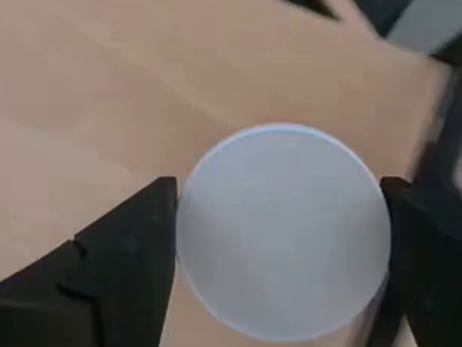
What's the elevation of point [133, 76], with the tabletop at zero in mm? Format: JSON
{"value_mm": 0}
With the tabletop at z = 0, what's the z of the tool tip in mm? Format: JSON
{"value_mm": 68}
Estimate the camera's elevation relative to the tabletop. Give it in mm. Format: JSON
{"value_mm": 178}
